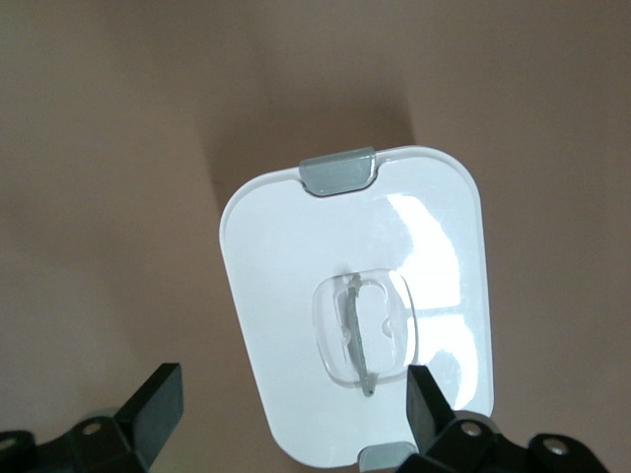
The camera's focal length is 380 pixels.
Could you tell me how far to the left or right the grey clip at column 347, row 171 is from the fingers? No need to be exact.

right by 0.03 metres

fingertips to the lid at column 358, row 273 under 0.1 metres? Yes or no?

no

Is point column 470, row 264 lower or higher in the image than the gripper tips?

higher

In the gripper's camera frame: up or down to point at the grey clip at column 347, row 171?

up

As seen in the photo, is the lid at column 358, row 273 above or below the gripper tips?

above

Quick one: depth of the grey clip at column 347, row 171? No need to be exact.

about 0.32 metres

